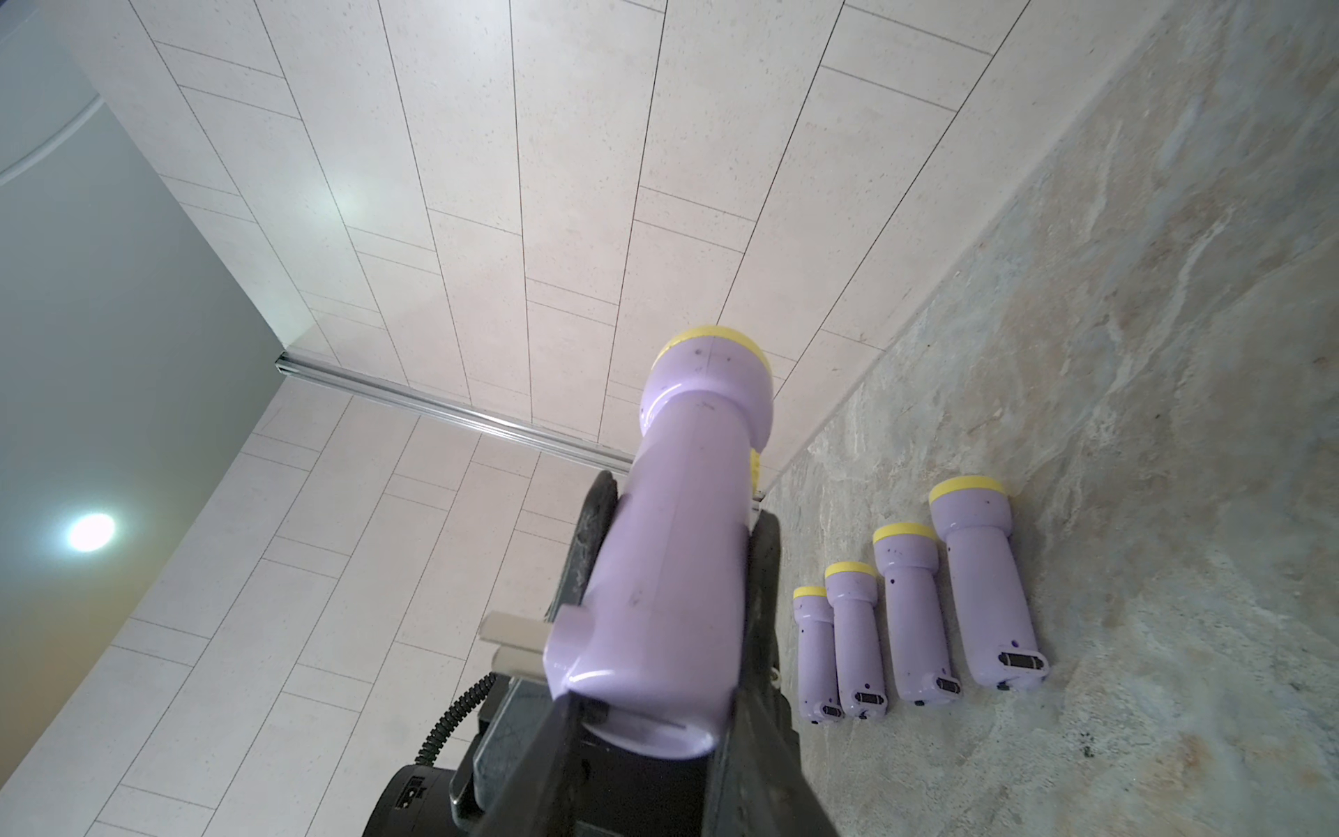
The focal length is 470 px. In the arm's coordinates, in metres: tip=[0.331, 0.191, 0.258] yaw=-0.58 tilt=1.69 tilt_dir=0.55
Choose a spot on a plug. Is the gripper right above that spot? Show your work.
Plug: at (570, 626)
Where the gripper would land: right of the image
Error right in the image ≈ 0.010 m, ignoring height (the point only appears left of the landing spot because of the viewpoint)
Error up in the image ≈ 0.004 m
Image right, in the arm's axes = (cos(yaw), sin(yaw)) = (cos(-0.58), sin(-0.58)) = (0.836, -0.548)
Image up, in the arm's axes = (-sin(yaw), cos(yaw)) = (0.548, 0.836)
Move = error right × image right + error up × image up = 0.010 × (0.836, -0.548) + 0.004 × (0.548, 0.836) = (0.011, -0.002) m
New position = tip + move = (0.331, 0.191) + (0.011, -0.002) = (0.342, 0.189) m
Length of the move = √(0.011² + (-0.002)²) = 0.011 m
Lined up (within 0.02 m)? 0.011 < 0.02, so yes
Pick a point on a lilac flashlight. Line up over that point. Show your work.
Lilac flashlight: at (681, 552)
Where the gripper would land: right of the image
Error right in the image ≈ 0.029 m, ignoring height (the point only appears left of the landing spot because of the viewpoint)
Error up in the image ≈ 0.013 m
Image right, in the arm's axes = (cos(yaw), sin(yaw)) = (cos(-0.58), sin(-0.58)) = (0.836, -0.548)
Image up, in the arm's axes = (-sin(yaw), cos(yaw)) = (0.548, 0.836)
Move = error right × image right + error up × image up = 0.029 × (0.836, -0.548) + 0.013 × (0.548, 0.836) = (0.031, -0.005) m
New position = tip + move = (0.331, 0.191) + (0.031, -0.005) = (0.362, 0.186) m
Length of the move = √(0.031² + (-0.005)²) = 0.031 m
Lined up before moving (within 0.02 m)? 0.031 ≥ 0.02, so no
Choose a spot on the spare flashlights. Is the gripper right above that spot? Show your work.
Spare flashlights: at (915, 615)
Where the gripper would land: right of the image
Error right in the image ≈ -0.016 m
Error up in the image ≈ 0.260 m
Image right, in the arm's axes = (cos(yaw), sin(yaw)) = (cos(-0.58), sin(-0.58)) = (0.836, -0.548)
Image up, in the arm's axes = (-sin(yaw), cos(yaw)) = (0.548, 0.836)
Move = error right × image right + error up × image up = -0.016 × (0.836, -0.548) + 0.260 × (0.548, 0.836) = (0.129, 0.226) m
New position = tip + move = (0.331, 0.191) + (0.129, 0.226) = (0.460, 0.417) m
Length of the move = √(0.129² + 0.226²) = 0.260 m
Lined up (within 0.02 m)? 0.260 ≥ 0.02, so no
